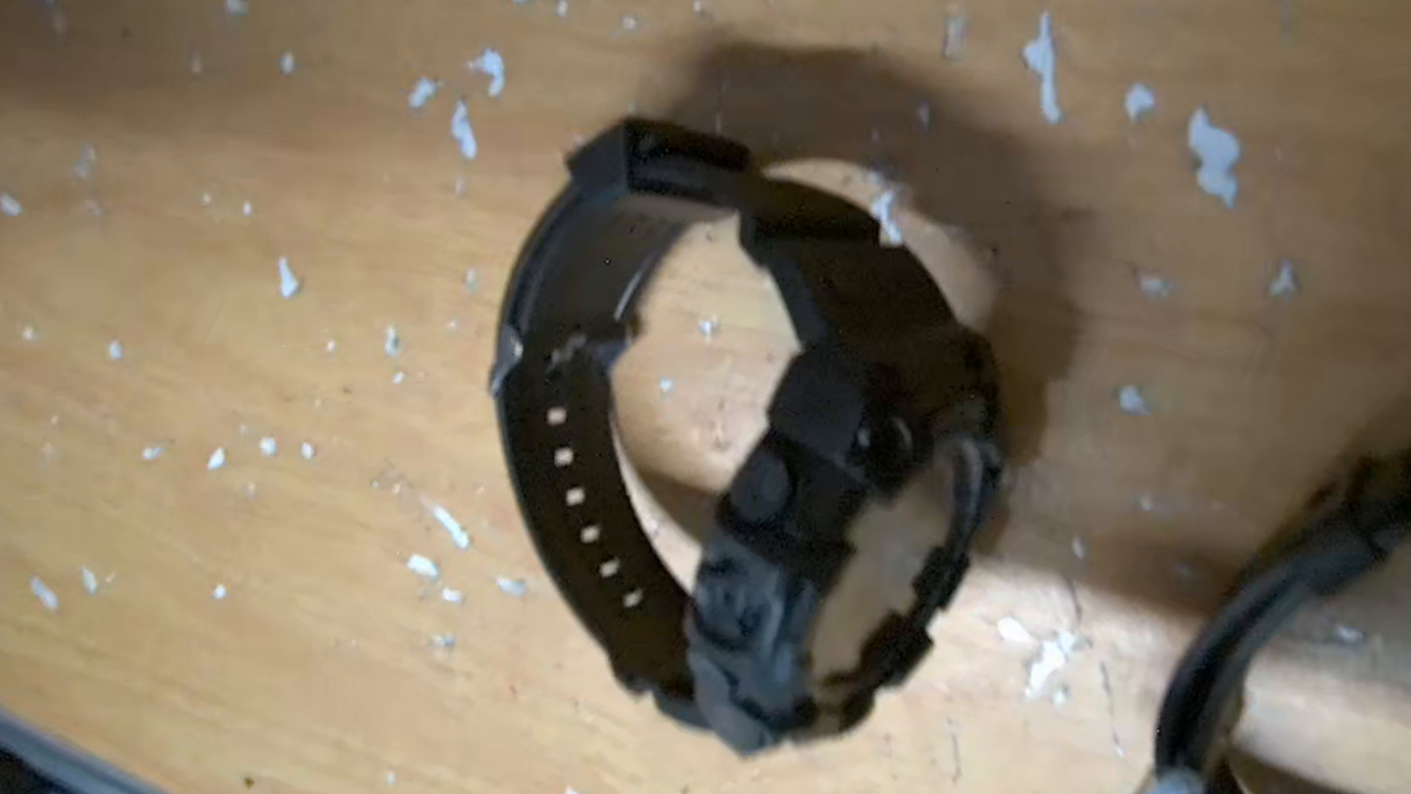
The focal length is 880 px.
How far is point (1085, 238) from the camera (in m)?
0.12
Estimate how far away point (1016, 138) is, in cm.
12.2
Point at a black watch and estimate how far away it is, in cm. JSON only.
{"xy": [769, 656], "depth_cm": 10.1}
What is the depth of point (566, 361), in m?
0.14
